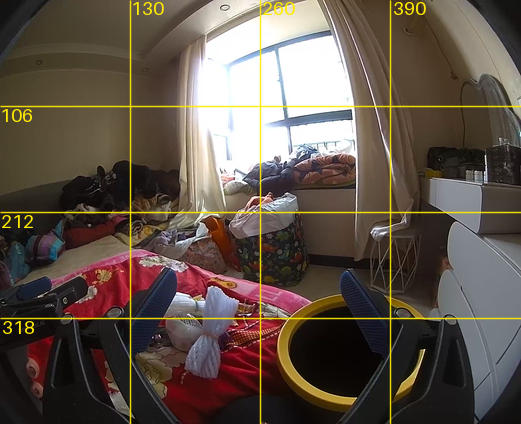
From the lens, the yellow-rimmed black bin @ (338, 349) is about 37 centimetres away.
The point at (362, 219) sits 121 centimetres from the camera.
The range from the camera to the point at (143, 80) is 217 centimetres.
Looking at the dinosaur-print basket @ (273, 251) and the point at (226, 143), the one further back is the point at (226, 143).
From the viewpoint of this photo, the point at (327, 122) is 201 centimetres away.
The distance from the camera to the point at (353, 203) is 138 centimetres.
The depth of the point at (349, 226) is 142 centimetres.
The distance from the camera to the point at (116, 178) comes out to 151 centimetres.
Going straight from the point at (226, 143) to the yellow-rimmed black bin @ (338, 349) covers 281 centimetres.
